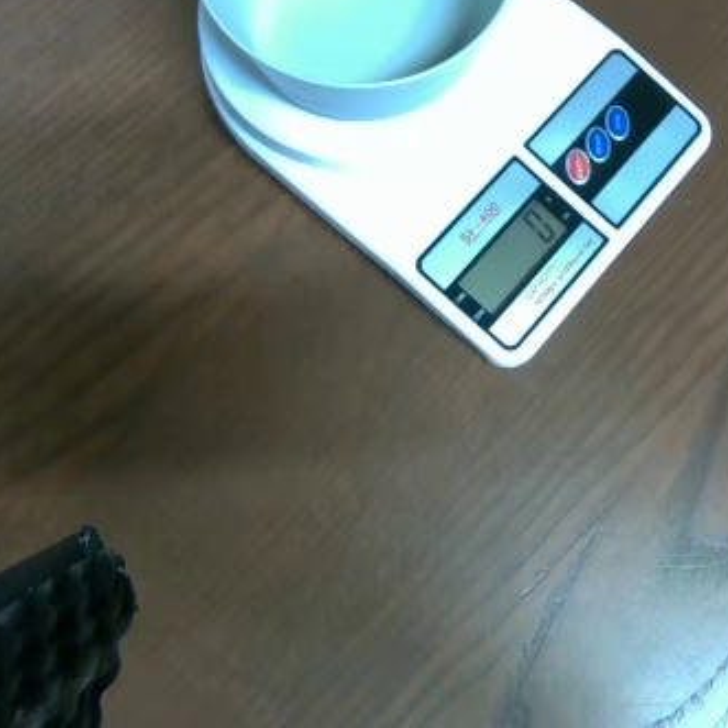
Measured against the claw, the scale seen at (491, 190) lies right.
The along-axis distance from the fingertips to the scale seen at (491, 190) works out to 23 centimetres.
